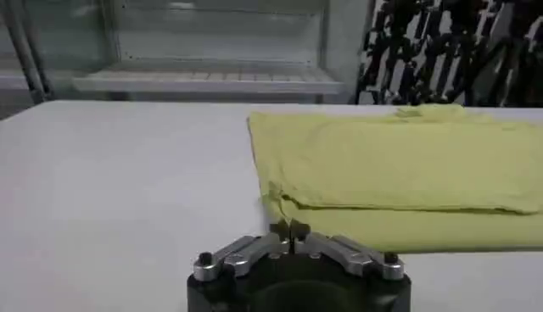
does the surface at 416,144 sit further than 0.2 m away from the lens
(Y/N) Y.
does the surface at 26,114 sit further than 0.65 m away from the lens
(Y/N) N.
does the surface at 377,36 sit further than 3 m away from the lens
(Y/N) N.
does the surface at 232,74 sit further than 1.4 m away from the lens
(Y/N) N.
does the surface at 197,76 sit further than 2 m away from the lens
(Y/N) N.
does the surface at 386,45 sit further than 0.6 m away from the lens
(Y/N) Y.
